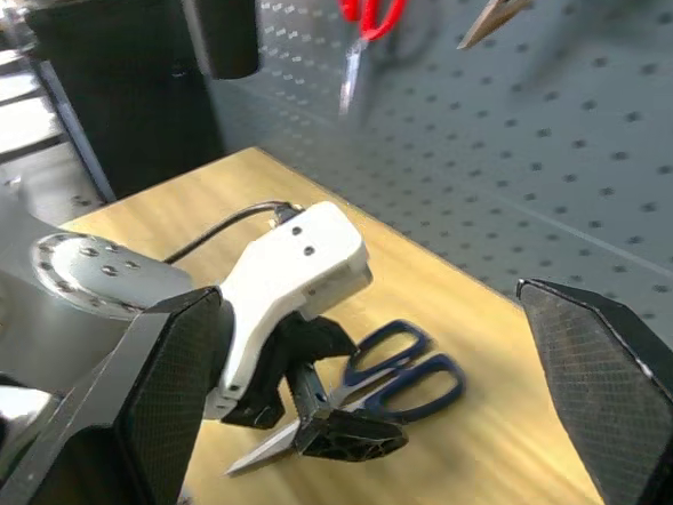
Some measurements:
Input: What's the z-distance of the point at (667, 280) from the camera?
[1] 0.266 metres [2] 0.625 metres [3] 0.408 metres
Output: [1] 0.266 metres
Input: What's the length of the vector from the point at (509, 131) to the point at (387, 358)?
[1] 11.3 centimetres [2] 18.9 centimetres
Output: [2] 18.9 centimetres
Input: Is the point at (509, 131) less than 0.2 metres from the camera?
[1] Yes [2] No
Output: [2] No
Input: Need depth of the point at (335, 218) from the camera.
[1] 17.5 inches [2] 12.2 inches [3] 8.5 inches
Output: [3] 8.5 inches
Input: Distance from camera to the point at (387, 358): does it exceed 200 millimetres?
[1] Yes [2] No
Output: [1] Yes
